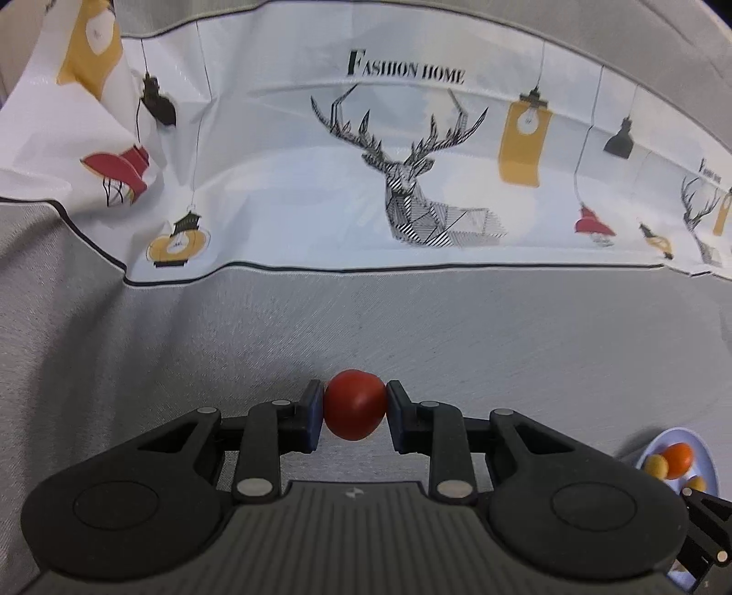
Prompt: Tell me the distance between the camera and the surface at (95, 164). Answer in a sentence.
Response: The camera is separated from the surface at (95, 164) by 17.8 centimetres.

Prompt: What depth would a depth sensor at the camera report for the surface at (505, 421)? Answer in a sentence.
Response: The distance between the lens and the surface at (505, 421) is 8.9 centimetres.

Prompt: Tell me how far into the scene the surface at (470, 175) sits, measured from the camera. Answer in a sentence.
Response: From the lens, the surface at (470, 175) is about 36.0 centimetres away.

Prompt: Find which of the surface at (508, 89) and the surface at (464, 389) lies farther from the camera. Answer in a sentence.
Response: Of the surface at (508, 89) and the surface at (464, 389), the one with the larger depth is the surface at (508, 89).

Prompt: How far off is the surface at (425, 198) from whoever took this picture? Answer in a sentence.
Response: From the viewpoint of this photo, the surface at (425, 198) is 34.3 centimetres away.

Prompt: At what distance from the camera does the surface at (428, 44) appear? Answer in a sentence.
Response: The surface at (428, 44) has a depth from the camera of 26.0 centimetres.

